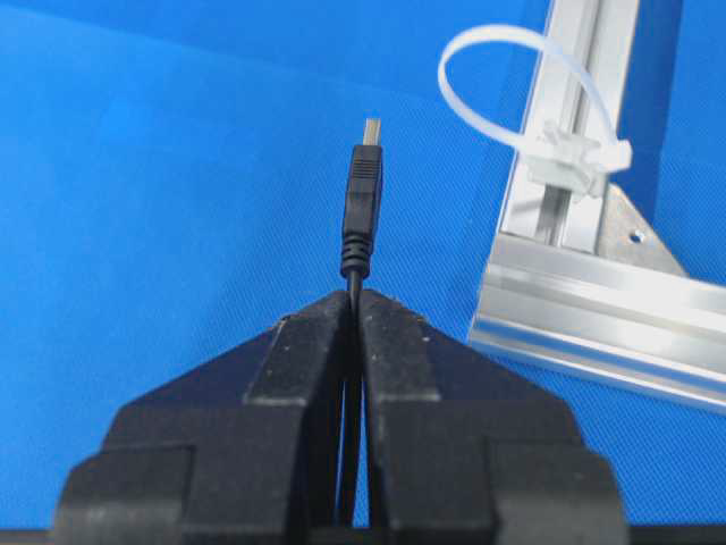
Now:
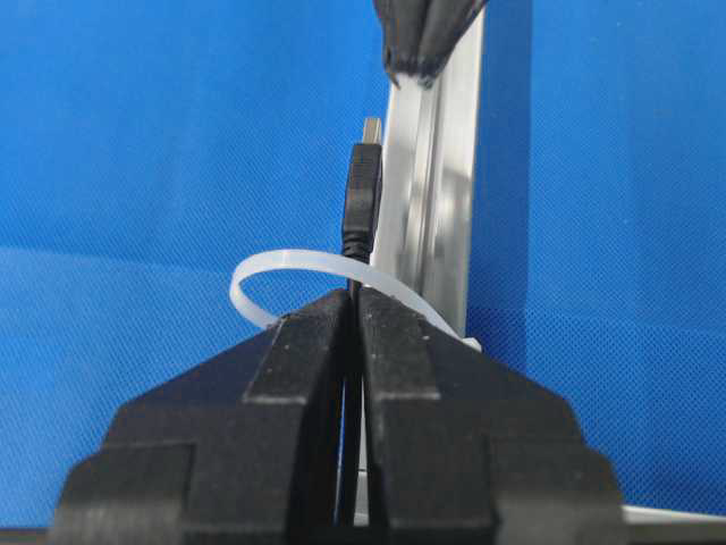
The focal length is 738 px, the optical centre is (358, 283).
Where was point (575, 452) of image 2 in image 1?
on the gripper
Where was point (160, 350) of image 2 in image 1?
[342, 147]
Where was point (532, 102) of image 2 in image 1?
out of view
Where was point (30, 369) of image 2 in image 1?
[235, 149]
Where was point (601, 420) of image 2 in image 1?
[718, 247]
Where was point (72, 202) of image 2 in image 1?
[273, 23]
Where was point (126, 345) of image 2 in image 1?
[314, 140]
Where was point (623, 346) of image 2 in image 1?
out of view
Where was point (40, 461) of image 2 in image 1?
[241, 218]
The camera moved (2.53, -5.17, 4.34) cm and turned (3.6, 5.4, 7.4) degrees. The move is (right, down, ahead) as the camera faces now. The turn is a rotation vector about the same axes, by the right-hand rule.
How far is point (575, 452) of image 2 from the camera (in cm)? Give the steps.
In image 1: it moves with the camera, so can't triangulate
Depth ≈ 7.2 cm
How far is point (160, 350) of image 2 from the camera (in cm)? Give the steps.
In image 1: (342, 147)
Lens distortion: small
Corrected for the turn = (342, 147) rotated by (-3.6, -5.4, -7.4) degrees = (258, 201)
Shift in y = 201 − 350 = -149 px
Pixels from centre = 201 − 283 = -82 px
Depth = (focal length × move down − pixels from centre × move ahead) / shift = (738 × (-5.17) − (-82) × 4.34) / (-149) = (-3815.46 − (-355.88)) / (-149) = -3459.58 / (-149) = 23.2 cm
